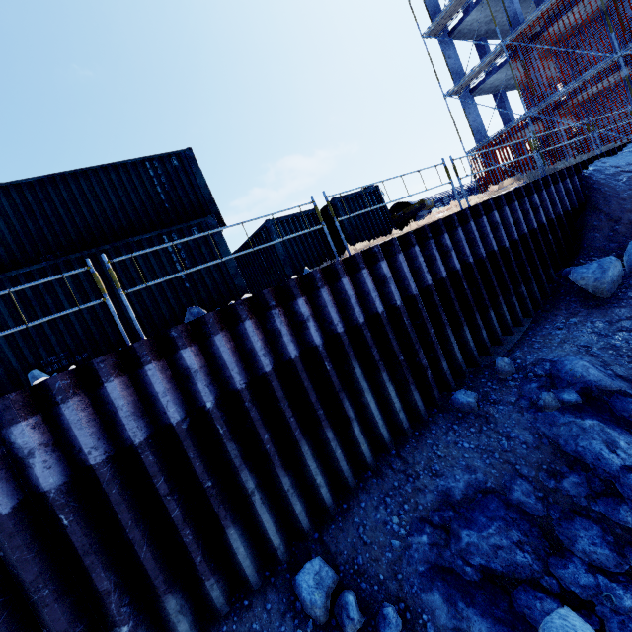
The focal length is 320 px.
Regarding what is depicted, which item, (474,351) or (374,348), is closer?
(374,348)

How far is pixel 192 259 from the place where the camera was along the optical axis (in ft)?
27.3

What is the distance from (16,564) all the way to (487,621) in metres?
5.53

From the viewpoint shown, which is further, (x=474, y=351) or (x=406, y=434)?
(x=474, y=351)

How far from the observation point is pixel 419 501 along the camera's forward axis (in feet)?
16.8

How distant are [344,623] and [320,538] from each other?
111cm

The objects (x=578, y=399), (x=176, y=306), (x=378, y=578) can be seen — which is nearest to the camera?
(x=378, y=578)

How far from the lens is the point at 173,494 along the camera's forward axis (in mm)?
4355

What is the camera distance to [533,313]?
8.32 metres

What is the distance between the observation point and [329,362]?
18.3ft

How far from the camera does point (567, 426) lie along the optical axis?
5.33 m

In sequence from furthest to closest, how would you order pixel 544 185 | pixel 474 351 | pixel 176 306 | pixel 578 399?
pixel 544 185
pixel 176 306
pixel 474 351
pixel 578 399

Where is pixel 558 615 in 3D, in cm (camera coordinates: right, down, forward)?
(257, 318, 335)

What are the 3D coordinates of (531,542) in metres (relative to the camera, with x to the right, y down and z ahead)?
(3.00, 3.15, 4.39)

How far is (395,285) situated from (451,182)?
370cm

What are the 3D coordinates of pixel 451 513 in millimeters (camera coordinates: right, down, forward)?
(2095, 3054, 4875)

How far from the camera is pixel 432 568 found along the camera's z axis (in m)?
4.38

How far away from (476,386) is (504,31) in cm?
3028

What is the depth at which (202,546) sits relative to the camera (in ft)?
14.7

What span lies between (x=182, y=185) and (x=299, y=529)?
9579 mm

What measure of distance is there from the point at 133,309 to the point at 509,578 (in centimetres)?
857

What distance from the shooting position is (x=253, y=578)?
4664 mm
